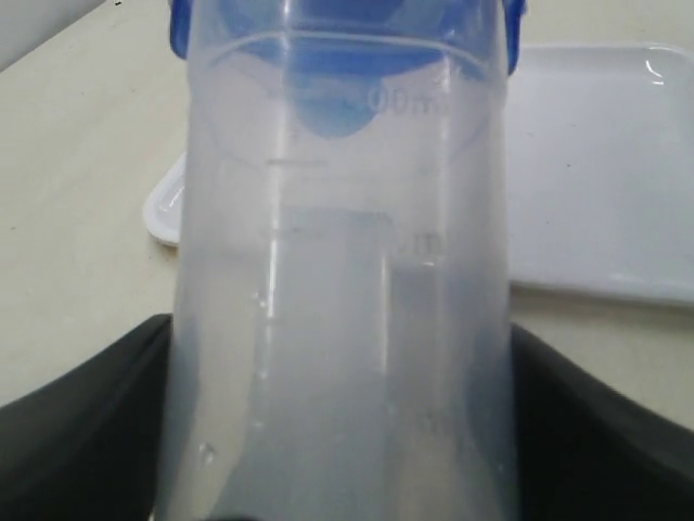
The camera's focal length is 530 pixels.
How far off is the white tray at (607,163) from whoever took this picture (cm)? 24.7 cm
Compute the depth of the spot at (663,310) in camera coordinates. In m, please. 0.187 m
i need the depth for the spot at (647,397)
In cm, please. 16.5 cm
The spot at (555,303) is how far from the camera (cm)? 19.5 cm
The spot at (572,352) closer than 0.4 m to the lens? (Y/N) Y
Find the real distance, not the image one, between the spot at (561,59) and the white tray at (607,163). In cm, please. 10.1 cm
